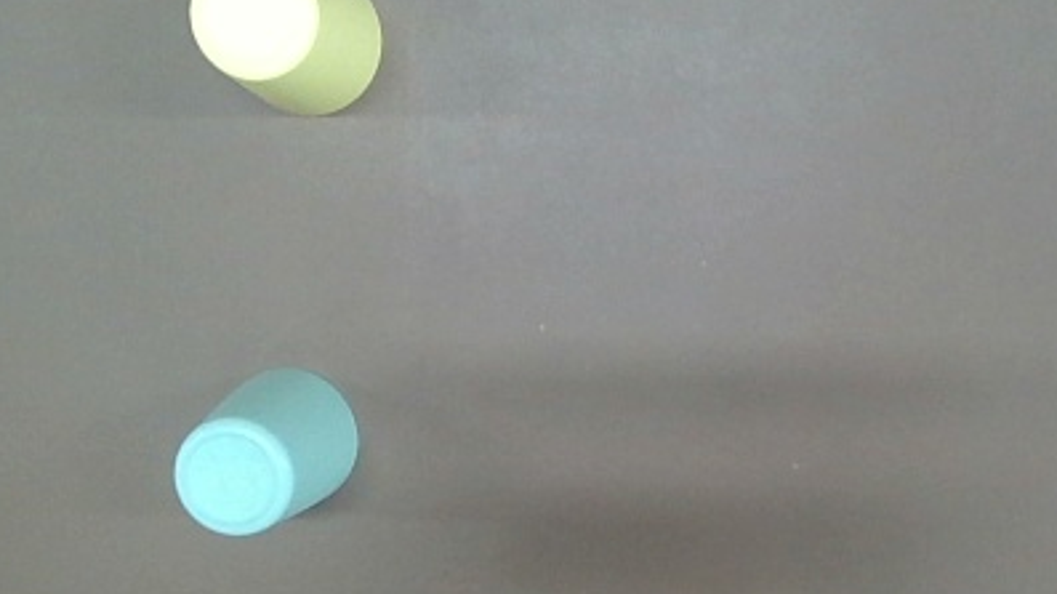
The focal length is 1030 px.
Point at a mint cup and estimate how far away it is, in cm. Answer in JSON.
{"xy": [272, 448], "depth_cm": 47.4}
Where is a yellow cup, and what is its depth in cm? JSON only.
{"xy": [283, 22], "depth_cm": 44.5}
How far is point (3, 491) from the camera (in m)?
0.564
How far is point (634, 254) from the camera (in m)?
0.543
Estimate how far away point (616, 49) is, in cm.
52.9
